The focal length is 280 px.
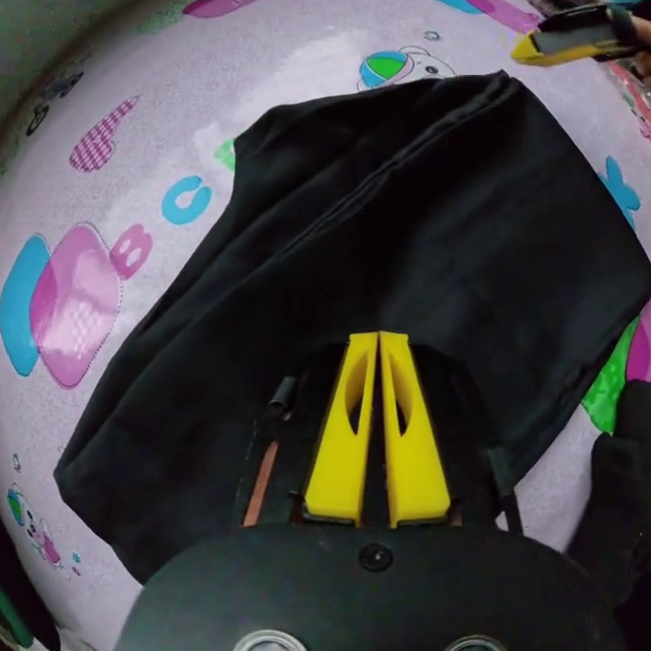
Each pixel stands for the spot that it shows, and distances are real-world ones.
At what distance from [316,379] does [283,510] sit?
4.6cm

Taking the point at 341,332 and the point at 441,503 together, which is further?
the point at 341,332

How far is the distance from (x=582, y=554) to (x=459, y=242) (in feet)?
1.069

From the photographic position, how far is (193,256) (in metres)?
0.191

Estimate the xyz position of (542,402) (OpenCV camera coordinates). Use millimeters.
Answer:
(160, 57, 167)

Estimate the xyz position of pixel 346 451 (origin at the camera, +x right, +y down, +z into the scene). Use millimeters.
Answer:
(5, 34, 73)

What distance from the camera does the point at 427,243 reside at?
182mm

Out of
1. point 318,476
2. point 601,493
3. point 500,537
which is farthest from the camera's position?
point 601,493

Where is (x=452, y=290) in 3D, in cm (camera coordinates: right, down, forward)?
(8.4, -2.4, 17.8)

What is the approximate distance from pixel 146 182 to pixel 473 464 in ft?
0.953

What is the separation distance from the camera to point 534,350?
173 millimetres

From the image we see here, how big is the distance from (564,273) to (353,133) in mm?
201

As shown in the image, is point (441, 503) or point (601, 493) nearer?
point (441, 503)

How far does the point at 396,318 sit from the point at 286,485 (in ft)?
0.441

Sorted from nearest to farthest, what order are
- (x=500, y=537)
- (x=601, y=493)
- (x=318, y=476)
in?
(x=500, y=537), (x=318, y=476), (x=601, y=493)

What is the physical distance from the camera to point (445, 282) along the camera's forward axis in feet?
0.587

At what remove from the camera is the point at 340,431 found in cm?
7.9

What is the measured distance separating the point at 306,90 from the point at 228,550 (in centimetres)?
29.8

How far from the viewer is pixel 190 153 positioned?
205 millimetres

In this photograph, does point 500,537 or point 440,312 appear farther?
point 440,312

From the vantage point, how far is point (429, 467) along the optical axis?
0.065 metres

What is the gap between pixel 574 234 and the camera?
6.96 inches

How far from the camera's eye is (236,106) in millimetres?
207
